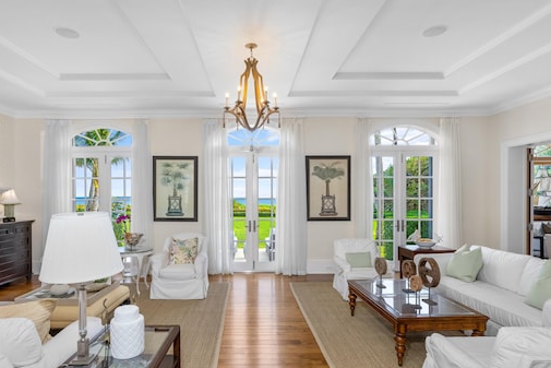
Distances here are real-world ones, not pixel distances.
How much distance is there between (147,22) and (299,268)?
4636 mm

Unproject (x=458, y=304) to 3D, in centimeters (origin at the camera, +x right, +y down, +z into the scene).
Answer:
(190, 126, 370)

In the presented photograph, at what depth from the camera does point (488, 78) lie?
5.14 metres

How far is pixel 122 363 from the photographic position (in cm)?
188

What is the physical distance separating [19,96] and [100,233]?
4.93m

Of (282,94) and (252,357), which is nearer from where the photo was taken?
(252,357)

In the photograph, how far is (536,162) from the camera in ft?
29.8

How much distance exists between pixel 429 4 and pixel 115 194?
565 centimetres

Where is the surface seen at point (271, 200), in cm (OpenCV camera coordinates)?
(-10, 32, 659)

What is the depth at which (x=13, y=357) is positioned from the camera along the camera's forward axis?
5.47 ft

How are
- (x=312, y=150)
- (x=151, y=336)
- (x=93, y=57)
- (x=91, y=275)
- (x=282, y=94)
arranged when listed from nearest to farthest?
(x=91, y=275)
(x=151, y=336)
(x=93, y=57)
(x=282, y=94)
(x=312, y=150)

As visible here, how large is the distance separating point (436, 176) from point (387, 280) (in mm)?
3201

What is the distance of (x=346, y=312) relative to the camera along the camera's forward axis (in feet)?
14.4

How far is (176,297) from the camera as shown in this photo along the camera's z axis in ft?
15.9

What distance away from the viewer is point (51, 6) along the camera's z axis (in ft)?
9.89

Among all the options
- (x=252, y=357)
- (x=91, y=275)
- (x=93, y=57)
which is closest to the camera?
(x=91, y=275)

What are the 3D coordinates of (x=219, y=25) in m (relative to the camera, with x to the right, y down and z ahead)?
(-0.54, -1.51, 3.35)

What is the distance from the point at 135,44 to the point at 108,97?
2.00 m

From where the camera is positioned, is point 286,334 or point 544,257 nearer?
point 286,334

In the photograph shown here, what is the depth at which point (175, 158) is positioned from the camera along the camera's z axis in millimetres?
6301

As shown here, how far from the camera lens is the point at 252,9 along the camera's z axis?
3072mm

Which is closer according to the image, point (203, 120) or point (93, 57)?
point (93, 57)

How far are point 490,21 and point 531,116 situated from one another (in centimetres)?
296
